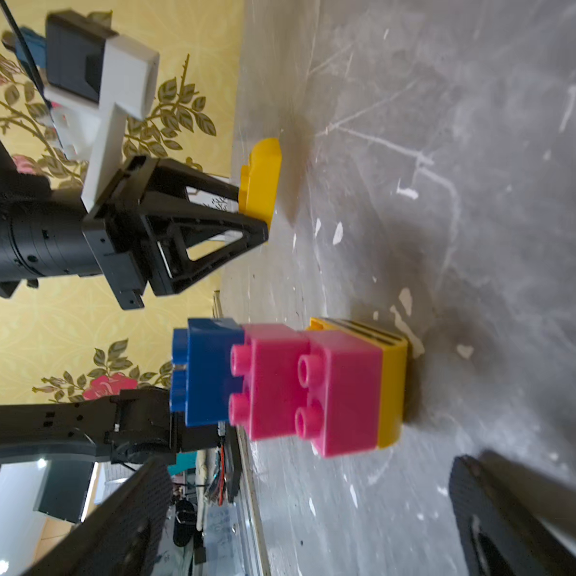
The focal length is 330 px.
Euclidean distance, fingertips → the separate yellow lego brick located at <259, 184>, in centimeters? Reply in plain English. Looks like 16.1 cm.
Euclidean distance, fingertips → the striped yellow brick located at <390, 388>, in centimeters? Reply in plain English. Looks like 3.7 cm.
